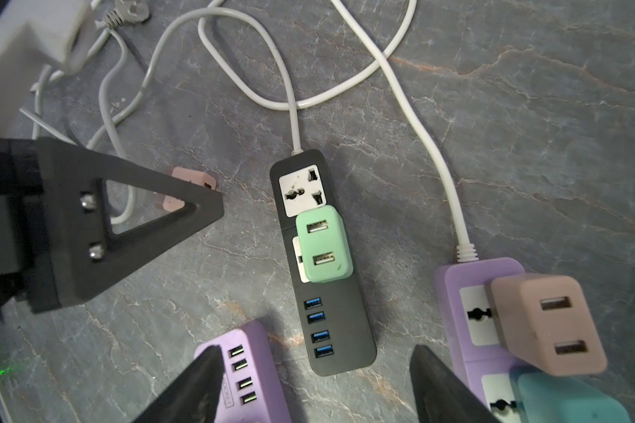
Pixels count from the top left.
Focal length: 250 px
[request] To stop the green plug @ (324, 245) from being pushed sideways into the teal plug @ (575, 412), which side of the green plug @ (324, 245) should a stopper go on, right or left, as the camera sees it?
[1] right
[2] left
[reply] 1
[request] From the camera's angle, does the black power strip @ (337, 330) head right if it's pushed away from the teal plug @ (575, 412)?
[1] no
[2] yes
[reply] 1
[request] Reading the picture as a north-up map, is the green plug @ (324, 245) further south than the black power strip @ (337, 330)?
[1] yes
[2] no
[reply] 2
